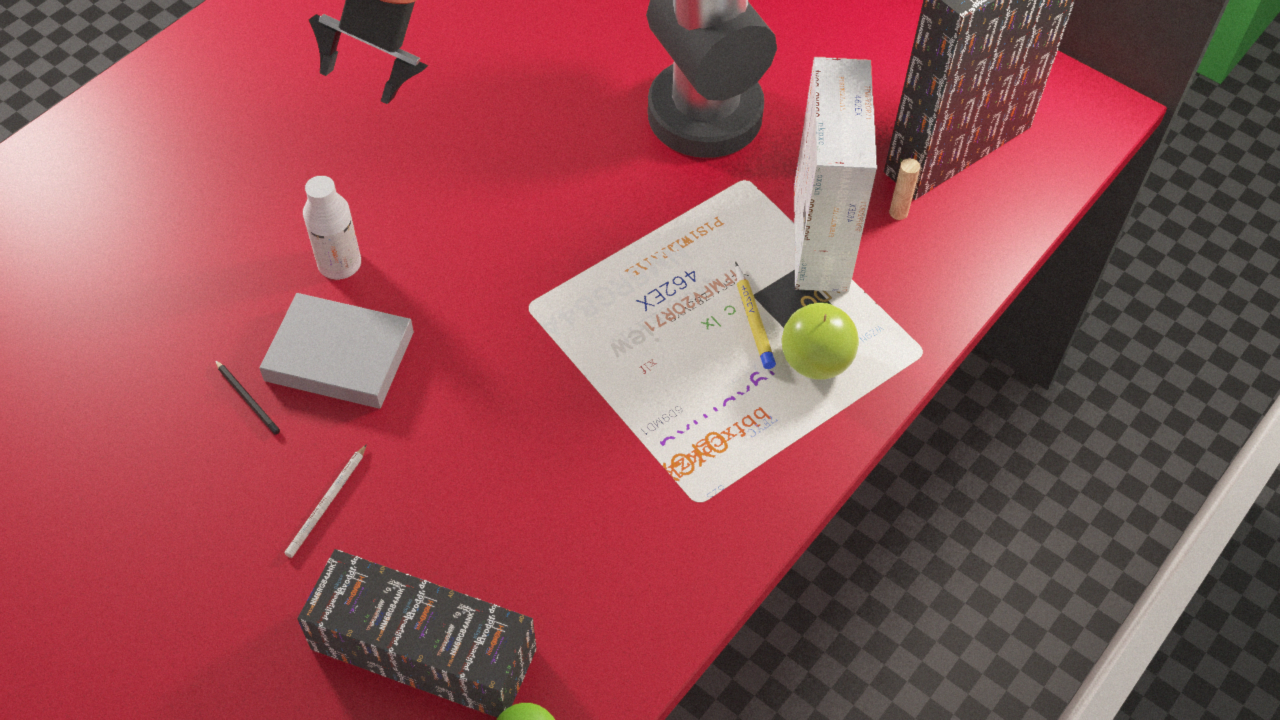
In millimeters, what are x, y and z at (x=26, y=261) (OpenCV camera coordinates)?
(-682, -109, 1609)

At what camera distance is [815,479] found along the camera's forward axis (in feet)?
4.815

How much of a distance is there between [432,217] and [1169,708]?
1.208 meters

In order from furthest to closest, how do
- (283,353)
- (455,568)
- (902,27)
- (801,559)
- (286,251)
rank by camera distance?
(801,559), (902,27), (286,251), (283,353), (455,568)

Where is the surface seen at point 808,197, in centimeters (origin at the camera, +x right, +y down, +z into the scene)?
(17.4, -16.8, 149.8)

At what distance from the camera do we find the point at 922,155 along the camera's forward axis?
5.307 feet

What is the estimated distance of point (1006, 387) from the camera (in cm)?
228.3

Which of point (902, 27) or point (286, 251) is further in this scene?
point (902, 27)

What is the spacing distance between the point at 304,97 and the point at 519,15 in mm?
293

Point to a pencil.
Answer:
(248, 399)

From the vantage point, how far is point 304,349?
1.517 m

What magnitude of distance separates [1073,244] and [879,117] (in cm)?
44.2

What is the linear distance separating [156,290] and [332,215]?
0.231 meters

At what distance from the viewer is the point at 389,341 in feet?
4.999

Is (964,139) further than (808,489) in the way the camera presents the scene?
Yes

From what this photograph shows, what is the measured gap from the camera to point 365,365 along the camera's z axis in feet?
4.942

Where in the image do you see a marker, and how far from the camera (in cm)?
(754,320), 156.0 cm

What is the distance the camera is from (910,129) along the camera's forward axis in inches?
63.42

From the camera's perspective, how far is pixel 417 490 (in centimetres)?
145.5
